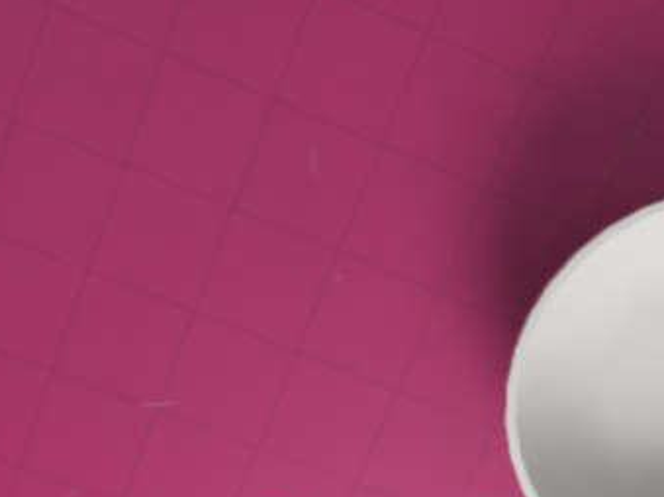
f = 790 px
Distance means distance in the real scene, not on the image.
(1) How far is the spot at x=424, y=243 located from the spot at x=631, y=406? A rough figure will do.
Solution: around 10 centimetres
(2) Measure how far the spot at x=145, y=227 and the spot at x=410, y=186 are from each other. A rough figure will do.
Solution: around 9 centimetres
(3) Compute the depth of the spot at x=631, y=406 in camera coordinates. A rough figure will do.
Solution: around 29 centimetres
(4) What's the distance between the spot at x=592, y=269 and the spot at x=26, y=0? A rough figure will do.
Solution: around 21 centimetres
